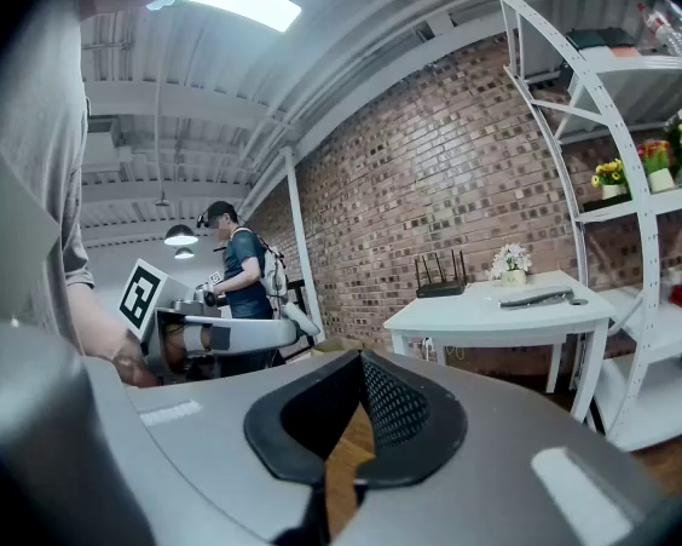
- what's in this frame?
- A wrist or hand-held gripper view of a room with a brick wall, a small table, shelving with potted flowers, and a person in a cap wearing a backpack and holding equipment.
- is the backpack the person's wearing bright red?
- No, it's whitish.
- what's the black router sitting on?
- The black router is on the white table.
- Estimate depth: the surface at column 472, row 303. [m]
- Maybe 0.642 m.
